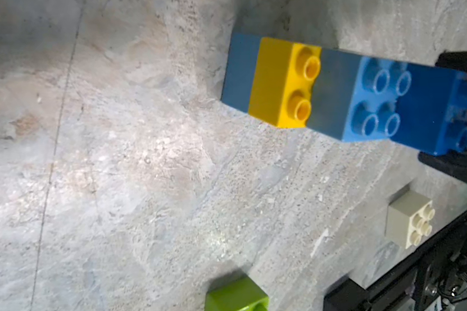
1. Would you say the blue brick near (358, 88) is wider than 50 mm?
No.
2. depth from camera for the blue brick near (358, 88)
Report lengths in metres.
0.143 m.
